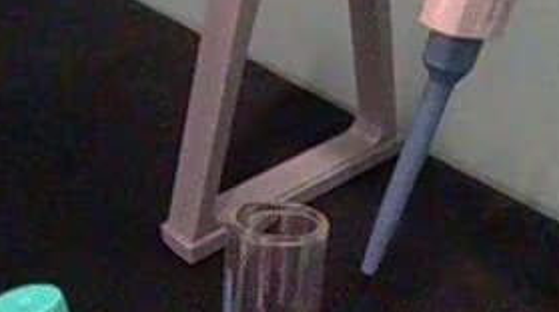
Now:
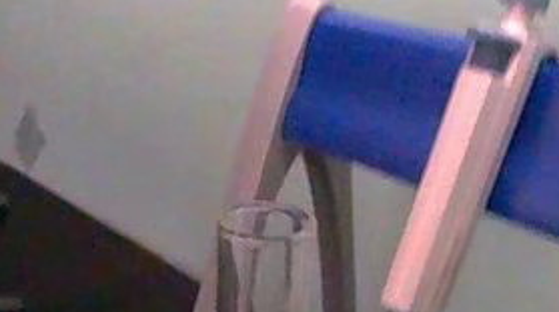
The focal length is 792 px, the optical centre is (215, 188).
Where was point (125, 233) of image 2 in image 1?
out of view
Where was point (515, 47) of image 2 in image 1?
out of view
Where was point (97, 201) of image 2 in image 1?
out of view
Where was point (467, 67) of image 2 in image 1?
out of view
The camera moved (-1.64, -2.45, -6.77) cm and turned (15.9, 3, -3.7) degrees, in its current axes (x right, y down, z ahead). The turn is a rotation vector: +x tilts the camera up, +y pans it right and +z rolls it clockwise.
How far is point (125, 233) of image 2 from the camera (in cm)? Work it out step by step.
In image 1: out of view, so can't triangulate
Depth ≈ 77.1 cm
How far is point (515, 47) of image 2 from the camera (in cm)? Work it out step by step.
In image 1: out of view, so can't triangulate
Depth ≈ 29.3 cm
